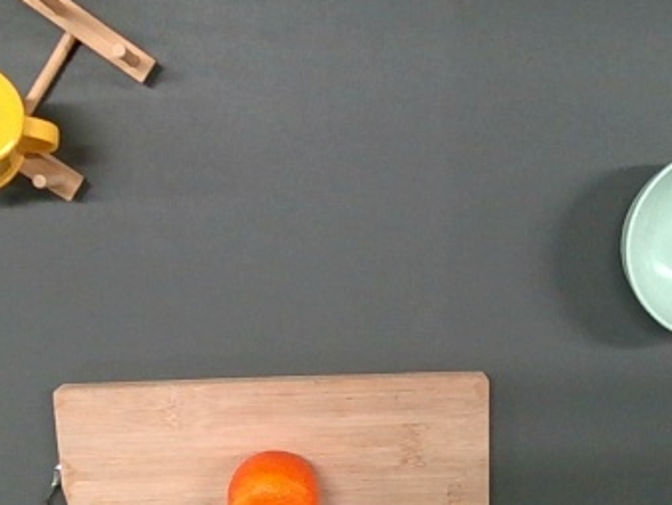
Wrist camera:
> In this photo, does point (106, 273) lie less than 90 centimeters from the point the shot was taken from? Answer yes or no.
Yes
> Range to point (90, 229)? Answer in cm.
57.5 centimeters
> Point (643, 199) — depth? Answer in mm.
529 millimeters
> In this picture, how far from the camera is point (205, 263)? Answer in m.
0.578 meters
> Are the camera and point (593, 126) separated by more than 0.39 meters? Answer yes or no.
Yes
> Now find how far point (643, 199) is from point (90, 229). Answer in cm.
39.3 centimeters
